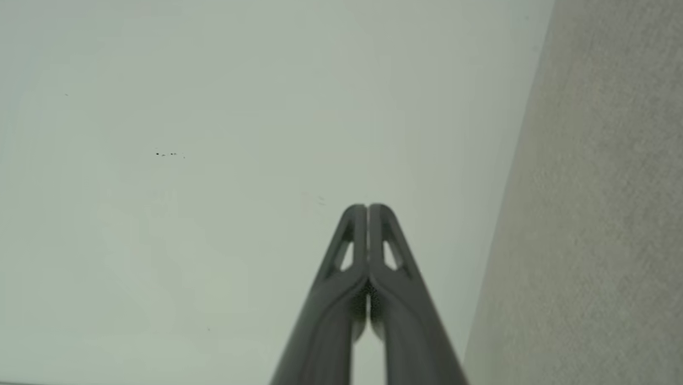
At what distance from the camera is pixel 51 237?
768 mm

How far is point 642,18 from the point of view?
0.647ft

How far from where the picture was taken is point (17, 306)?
85.8 cm

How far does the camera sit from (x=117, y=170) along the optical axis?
69.4 centimetres

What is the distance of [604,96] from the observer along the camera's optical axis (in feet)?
0.759

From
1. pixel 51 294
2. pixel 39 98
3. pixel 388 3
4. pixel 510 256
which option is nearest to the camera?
pixel 510 256

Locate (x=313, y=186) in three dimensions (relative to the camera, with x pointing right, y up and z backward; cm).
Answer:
(-4.5, 1.1, -68.1)

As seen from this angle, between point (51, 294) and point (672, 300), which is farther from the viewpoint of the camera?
point (51, 294)

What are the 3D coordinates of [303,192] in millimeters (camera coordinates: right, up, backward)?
(-61, 0, -690)

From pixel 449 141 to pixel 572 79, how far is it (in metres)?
0.337

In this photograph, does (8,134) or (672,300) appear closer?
(672,300)

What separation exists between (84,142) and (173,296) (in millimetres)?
329

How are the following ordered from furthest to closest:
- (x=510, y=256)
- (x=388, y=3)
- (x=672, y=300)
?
1. (x=388, y=3)
2. (x=510, y=256)
3. (x=672, y=300)

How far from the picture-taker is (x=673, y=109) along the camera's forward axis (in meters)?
0.174

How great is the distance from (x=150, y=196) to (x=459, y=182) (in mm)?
518

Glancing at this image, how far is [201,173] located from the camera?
0.687m

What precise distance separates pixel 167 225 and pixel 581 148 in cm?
67.6

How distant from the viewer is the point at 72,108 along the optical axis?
0.643 m

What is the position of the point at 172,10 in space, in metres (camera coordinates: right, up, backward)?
(-0.224, 0.242, -0.555)

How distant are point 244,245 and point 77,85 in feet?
1.178

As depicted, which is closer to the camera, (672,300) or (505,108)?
(672,300)

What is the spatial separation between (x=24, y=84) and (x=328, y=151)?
18.30 inches

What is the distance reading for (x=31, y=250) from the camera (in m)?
0.786
